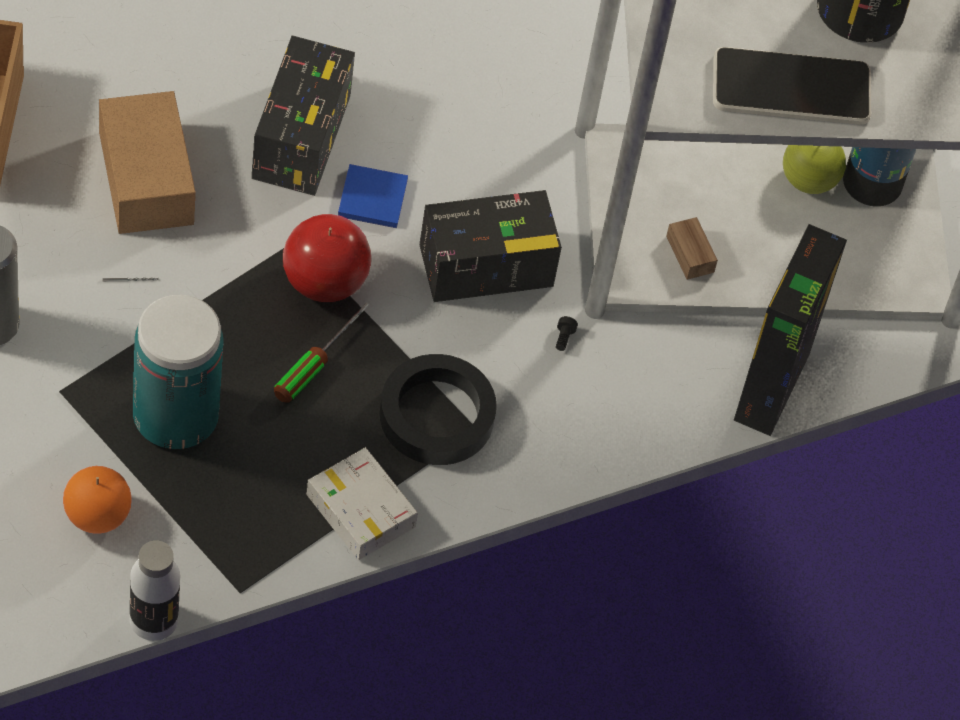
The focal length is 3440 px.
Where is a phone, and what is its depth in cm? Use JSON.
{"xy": [792, 85], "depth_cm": 309.3}
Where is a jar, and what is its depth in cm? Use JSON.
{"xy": [177, 372], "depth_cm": 305.9}
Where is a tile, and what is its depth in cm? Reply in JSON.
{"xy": [373, 196], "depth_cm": 333.7}
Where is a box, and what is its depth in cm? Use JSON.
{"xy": [789, 329], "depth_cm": 309.7}
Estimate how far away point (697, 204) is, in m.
3.36
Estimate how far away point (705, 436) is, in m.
3.24
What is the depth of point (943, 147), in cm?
309.4
